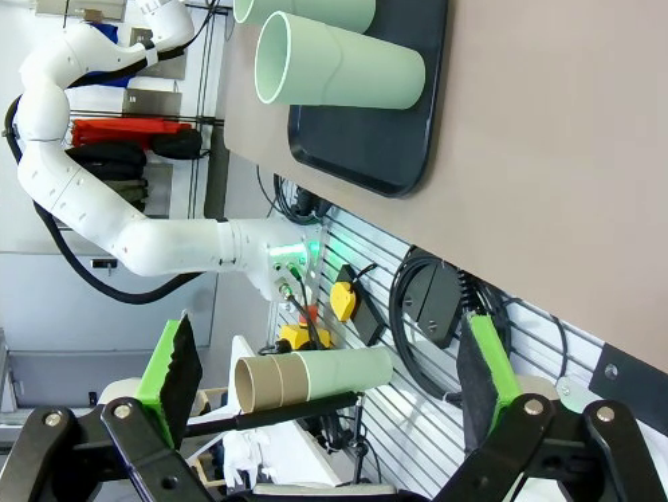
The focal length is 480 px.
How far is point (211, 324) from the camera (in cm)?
472.7
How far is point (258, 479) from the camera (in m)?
1.128
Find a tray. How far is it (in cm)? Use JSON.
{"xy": [374, 149], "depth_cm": 56.8}
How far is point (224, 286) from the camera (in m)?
4.288
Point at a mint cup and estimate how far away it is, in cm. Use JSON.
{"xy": [309, 62], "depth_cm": 41.4}
